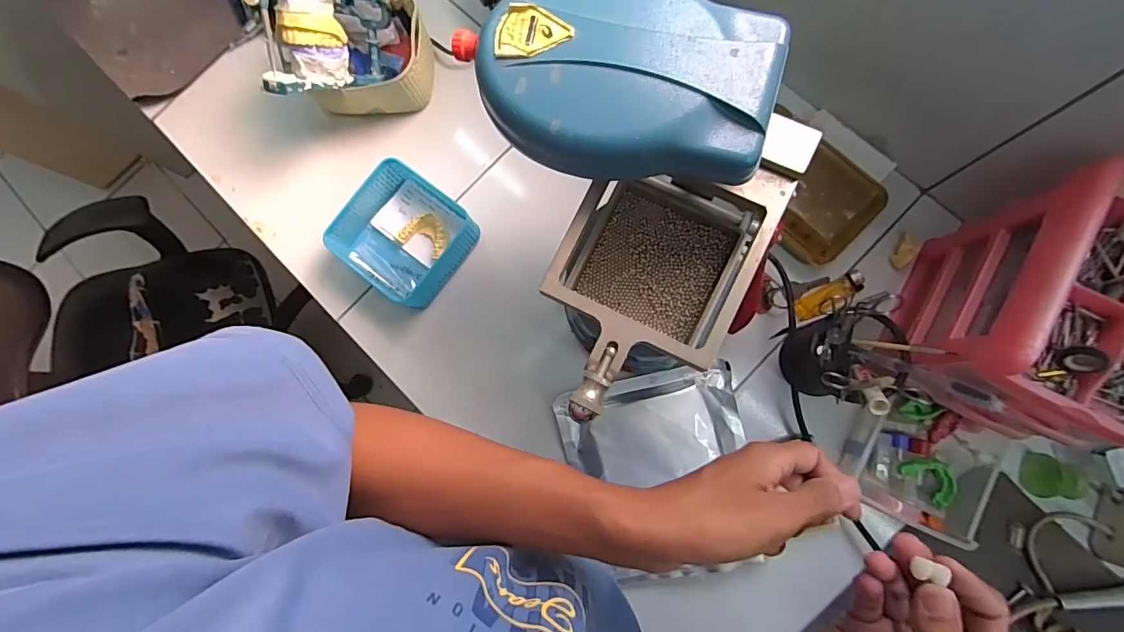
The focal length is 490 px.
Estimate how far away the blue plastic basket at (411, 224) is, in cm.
58.4
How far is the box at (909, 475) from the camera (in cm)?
50.4
